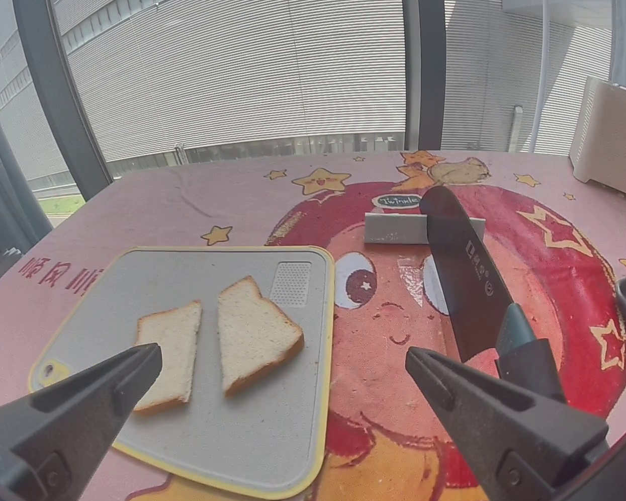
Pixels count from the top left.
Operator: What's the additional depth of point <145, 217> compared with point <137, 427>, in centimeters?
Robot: 21.5 centimeters farther.
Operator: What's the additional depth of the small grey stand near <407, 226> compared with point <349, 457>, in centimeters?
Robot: 11.5 centimeters farther.
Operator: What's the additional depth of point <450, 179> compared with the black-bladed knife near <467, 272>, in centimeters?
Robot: 17.8 centimeters farther.
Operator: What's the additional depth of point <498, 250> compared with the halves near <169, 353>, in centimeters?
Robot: 6.6 centimeters farther.
